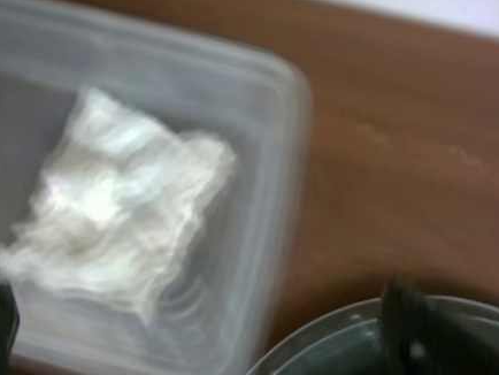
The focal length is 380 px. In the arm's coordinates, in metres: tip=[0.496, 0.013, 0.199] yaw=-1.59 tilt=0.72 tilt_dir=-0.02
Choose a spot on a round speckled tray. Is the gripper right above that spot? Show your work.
Round speckled tray: pixel (334, 347)
Spot straight below the gripper: (196, 281)
Gap right in the picture ≈ 0.103 m
Gap up in the picture ≈ -0.046 m
Picture right, in the arm's axes = (cos(yaw), sin(yaw)) = (cos(-1.59), sin(-1.59)) = (-0.019, -1.000)
Picture up, in the arm's axes = (-sin(yaw), cos(yaw)) = (1.000, -0.019)
Move = gap right * picture right + gap up * picture up = 0.103 * (-0.019, -1.000) + (-0.046) * (1.000, -0.019) = (-0.048, -0.102) m
Target = tip + move = (0.496, 0.013) + (-0.048, -0.102) = (0.448, -0.089) m
Distance to move = sqrt((-0.048)^2 + (-0.102)^2) = 0.113 m
Lined up (within 0.02 m)? 0.113 >= 0.02, so no
